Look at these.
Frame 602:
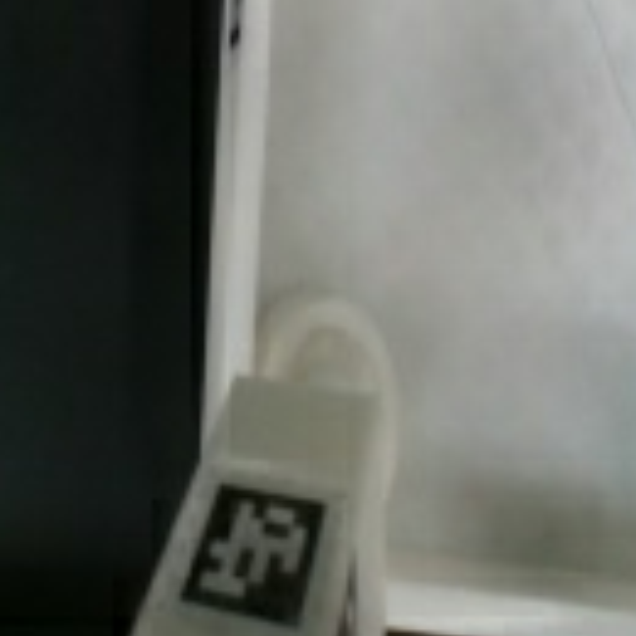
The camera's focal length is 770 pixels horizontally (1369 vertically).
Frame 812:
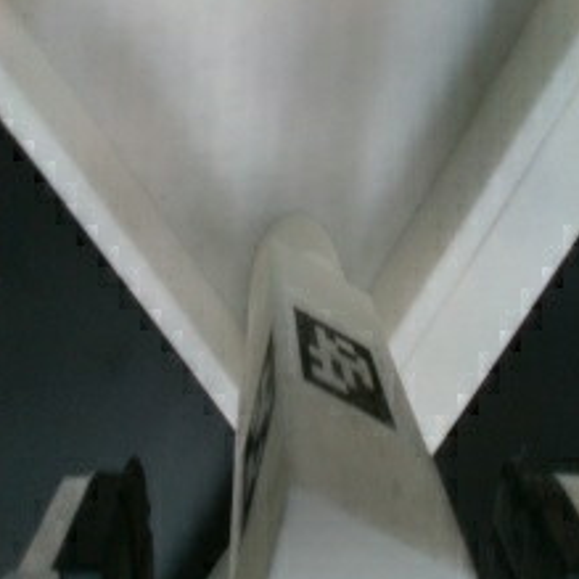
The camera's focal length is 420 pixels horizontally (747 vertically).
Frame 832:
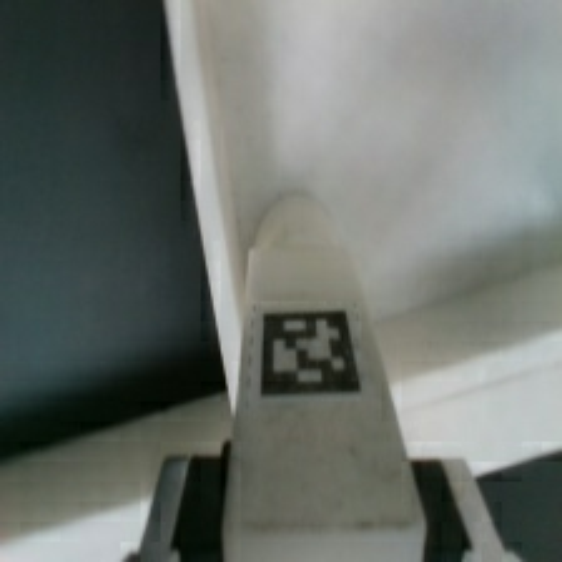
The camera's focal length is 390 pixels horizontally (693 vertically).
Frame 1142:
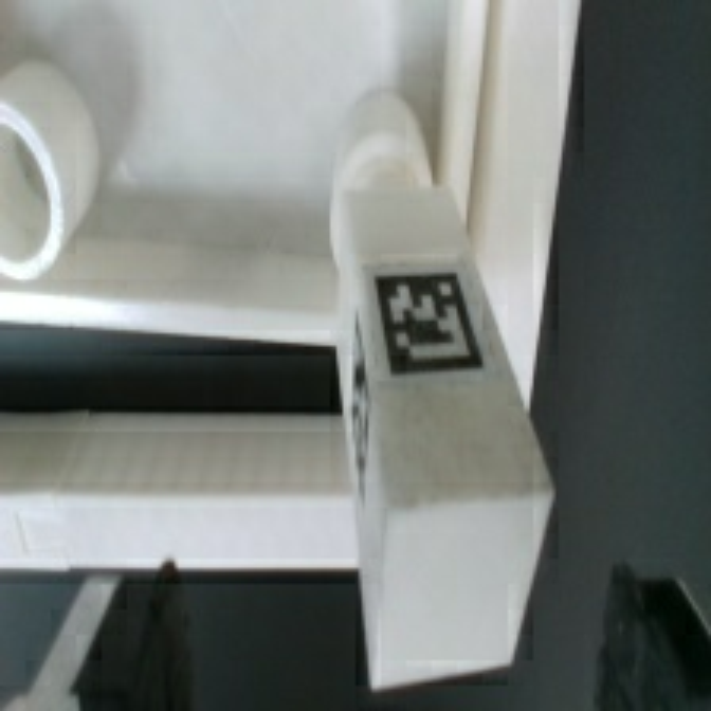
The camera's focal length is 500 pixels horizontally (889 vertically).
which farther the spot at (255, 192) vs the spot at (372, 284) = The spot at (255, 192).
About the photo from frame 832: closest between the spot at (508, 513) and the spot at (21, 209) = The spot at (21, 209).
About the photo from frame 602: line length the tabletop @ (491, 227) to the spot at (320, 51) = 0.05 metres.
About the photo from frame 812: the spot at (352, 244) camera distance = 0.15 metres.
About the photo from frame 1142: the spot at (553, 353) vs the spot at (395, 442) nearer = The spot at (395, 442).
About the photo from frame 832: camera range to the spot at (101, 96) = 0.13 metres.
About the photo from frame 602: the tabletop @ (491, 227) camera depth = 0.21 metres.
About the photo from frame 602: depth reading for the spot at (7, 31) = 0.18 metres.
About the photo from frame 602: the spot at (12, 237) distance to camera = 0.18 metres.
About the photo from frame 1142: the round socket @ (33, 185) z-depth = 0.18 metres.
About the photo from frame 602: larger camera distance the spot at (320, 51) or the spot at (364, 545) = The spot at (320, 51).
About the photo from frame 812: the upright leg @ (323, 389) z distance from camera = 0.08 metres.
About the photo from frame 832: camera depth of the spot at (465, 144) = 0.14 metres.
